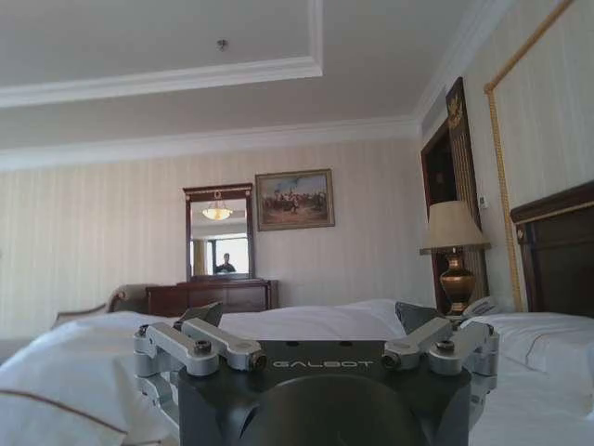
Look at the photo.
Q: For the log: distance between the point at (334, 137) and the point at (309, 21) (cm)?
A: 150 centimetres
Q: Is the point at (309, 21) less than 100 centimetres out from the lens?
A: nope
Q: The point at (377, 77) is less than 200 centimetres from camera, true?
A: nope
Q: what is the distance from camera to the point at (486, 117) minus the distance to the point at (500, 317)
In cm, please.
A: 78 centimetres
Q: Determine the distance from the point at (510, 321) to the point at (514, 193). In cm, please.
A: 88 centimetres
